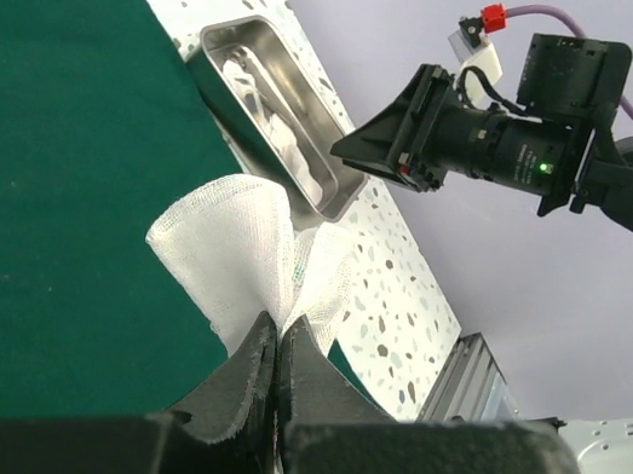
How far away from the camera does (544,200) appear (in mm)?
380

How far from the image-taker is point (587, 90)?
0.340m

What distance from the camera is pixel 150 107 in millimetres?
426

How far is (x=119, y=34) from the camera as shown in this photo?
16.89 inches

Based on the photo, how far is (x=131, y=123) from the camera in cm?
40.3

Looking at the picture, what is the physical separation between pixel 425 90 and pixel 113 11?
11.69 inches

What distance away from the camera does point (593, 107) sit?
341 millimetres

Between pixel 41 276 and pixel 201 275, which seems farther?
pixel 41 276

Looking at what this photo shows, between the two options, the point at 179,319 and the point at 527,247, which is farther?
the point at 527,247

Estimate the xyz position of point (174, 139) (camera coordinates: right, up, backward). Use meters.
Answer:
(-0.131, 0.090, -0.434)

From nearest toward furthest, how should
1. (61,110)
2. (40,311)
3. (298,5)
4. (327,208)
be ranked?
(40,311) → (61,110) → (327,208) → (298,5)

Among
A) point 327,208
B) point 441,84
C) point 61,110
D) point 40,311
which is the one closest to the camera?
point 40,311

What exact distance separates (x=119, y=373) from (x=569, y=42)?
39.2cm

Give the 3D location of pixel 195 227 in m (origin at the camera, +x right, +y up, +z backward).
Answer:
(-0.039, 0.003, -0.150)

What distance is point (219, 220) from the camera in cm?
14.8

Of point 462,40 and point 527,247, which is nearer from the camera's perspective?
point 462,40

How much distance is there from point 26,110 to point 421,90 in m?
0.317

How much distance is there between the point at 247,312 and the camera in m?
0.144

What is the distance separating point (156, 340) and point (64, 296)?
2.83 inches

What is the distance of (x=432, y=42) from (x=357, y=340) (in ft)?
1.470

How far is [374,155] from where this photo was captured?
1.461 feet

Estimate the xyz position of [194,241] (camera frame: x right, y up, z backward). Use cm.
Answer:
(-3.9, -0.1, -15.0)

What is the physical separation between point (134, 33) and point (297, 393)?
0.459 m
